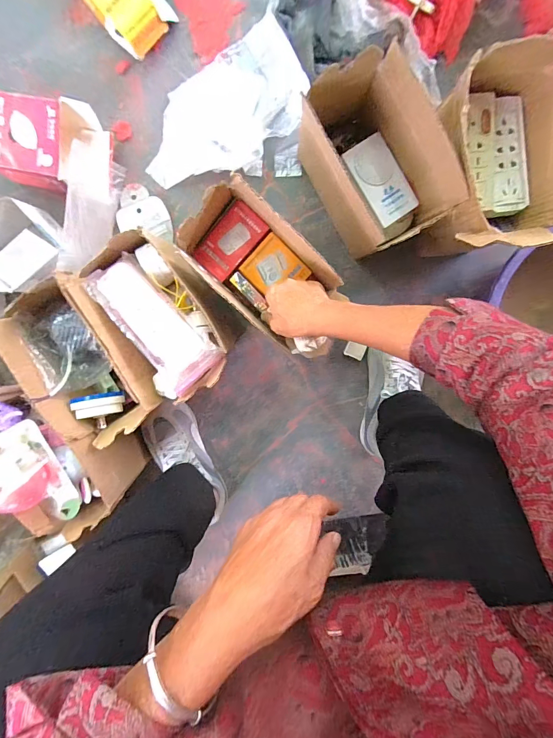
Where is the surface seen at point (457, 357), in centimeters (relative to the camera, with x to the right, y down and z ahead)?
(14.8, -1.0, 27.4)

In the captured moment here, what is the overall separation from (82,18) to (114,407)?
61.0 centimetres

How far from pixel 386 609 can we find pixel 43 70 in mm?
838

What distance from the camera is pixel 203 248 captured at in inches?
18.77

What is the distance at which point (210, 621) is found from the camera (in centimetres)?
21.0

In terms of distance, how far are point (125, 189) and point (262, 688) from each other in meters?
0.657

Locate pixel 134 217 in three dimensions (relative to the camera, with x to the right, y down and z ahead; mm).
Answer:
(-237, -254, 564)

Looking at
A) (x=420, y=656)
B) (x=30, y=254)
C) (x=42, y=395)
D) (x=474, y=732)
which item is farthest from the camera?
(x=30, y=254)

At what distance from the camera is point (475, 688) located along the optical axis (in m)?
0.150

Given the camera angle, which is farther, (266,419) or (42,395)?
(266,419)

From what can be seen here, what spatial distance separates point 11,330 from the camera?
44.1 centimetres

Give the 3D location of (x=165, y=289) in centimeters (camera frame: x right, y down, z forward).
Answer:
(-14.6, -10.5, 44.2)

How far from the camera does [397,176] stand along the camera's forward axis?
0.501 meters

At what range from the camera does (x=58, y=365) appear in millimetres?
486

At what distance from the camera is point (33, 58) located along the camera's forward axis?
1.778ft

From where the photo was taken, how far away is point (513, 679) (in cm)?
13.9

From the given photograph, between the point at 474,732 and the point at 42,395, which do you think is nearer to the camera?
the point at 474,732

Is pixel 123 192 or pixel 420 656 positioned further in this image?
pixel 123 192

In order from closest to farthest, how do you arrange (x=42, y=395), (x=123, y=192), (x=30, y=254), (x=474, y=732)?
(x=474, y=732) → (x=42, y=395) → (x=30, y=254) → (x=123, y=192)

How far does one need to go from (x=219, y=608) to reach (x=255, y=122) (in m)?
0.622

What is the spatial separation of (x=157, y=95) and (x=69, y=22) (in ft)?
0.574

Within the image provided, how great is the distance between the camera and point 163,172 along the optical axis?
0.556m

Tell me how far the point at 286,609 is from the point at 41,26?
85.8cm
